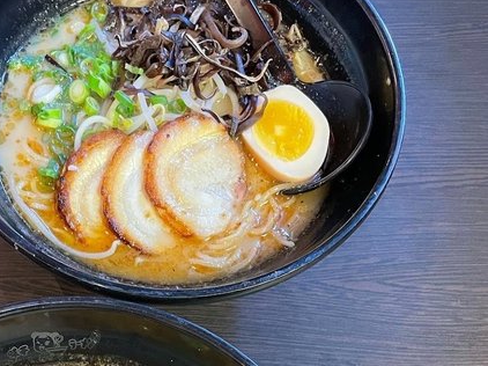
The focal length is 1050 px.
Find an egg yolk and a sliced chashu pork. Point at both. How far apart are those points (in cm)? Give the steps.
Egg yolk: at (285, 130), depth ~ 53.4 cm
Sliced chashu pork: at (194, 175), depth ~ 51.8 cm
Difference across the image ~ 5.2 cm
Depth difference = 53.4 - 51.8 = 1.6 cm
Distance = sqrt(difference across the image**2 + depth difference**2) = sqrt(5.2**2 + 1.6**2) = 5.4 cm
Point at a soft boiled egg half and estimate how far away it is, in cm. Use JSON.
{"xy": [289, 136], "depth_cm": 53.2}
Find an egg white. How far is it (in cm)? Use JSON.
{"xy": [308, 156], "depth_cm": 52.5}
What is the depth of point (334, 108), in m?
0.537
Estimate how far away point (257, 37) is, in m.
0.563
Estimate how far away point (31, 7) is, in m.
0.573
